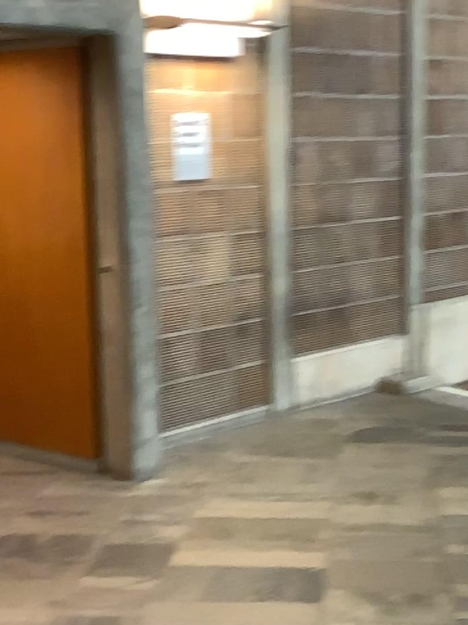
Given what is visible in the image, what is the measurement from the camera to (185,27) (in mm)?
4969

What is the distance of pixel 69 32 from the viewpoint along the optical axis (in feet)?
15.3

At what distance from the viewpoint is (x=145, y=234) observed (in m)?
4.97

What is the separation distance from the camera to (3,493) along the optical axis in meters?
4.96

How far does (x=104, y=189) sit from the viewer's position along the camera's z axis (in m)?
4.95

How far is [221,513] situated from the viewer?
4.59m

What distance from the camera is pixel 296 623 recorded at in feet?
11.7

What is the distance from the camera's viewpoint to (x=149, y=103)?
4.95m

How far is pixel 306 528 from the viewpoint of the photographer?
4386 mm
